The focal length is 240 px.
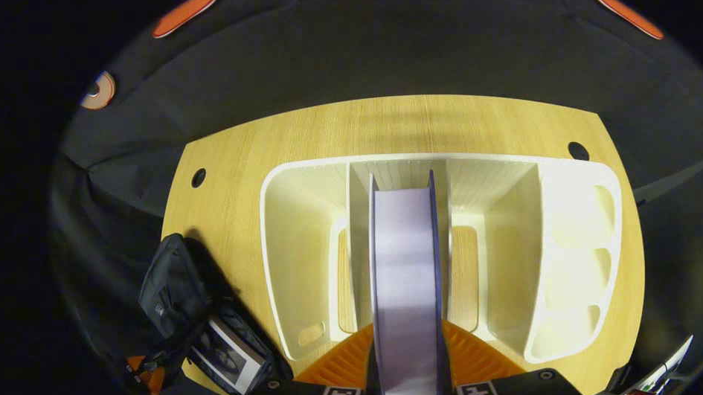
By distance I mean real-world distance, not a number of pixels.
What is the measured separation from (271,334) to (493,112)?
0.62 m

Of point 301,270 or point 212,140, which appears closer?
point 301,270

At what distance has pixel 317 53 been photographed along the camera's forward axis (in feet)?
0.96

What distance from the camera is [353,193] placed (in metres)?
0.21

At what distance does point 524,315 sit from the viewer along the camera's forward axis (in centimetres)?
15.2

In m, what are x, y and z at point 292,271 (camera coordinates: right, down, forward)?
(-0.071, 0.094, 0.260)

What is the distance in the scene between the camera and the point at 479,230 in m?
0.31

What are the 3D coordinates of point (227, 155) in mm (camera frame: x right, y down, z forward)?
(-306, -121, 521)

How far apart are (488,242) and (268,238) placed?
0.935 ft

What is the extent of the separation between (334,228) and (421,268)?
0.849ft

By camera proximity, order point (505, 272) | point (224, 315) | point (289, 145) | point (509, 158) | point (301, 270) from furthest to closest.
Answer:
1. point (289, 145)
2. point (224, 315)
3. point (301, 270)
4. point (505, 272)
5. point (509, 158)

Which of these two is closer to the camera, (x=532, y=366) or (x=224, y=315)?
(x=532, y=366)

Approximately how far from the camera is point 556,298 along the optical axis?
0.13 meters

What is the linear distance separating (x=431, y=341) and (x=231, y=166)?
0.54 metres

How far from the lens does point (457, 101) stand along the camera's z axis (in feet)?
1.31

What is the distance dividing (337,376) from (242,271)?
392 mm

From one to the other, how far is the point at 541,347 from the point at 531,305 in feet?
0.18

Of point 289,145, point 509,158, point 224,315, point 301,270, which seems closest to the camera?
point 509,158

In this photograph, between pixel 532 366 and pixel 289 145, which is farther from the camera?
pixel 289 145

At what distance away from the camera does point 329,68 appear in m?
0.33

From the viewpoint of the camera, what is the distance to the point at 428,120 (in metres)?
0.40

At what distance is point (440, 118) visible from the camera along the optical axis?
15.66 inches

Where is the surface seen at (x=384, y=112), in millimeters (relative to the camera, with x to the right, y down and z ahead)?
(56, -186, 433)
